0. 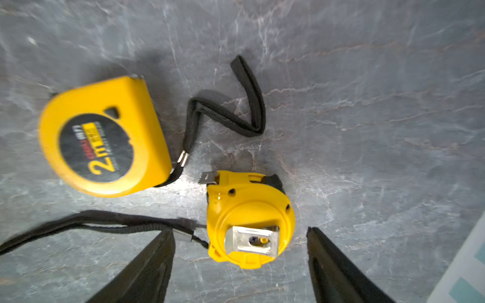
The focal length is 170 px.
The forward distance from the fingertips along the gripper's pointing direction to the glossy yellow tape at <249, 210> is 1.4 centimeters.
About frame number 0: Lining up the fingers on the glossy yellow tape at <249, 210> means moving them 0.6 centimeters to the right and 1.0 centimeters up.
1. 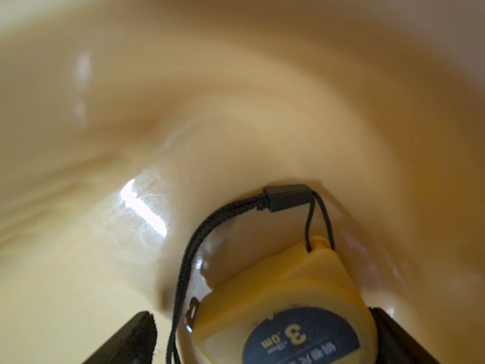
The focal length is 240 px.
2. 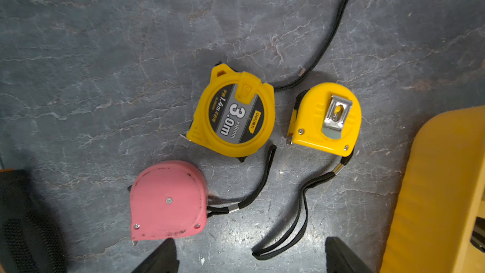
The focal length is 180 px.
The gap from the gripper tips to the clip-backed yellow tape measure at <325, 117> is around 11.0 centimeters.
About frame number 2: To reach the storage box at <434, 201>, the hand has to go right.
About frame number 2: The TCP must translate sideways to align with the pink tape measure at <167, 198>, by 6.4 centimeters to the left.
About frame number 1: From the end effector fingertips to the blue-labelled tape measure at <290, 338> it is 1.9 centimeters.
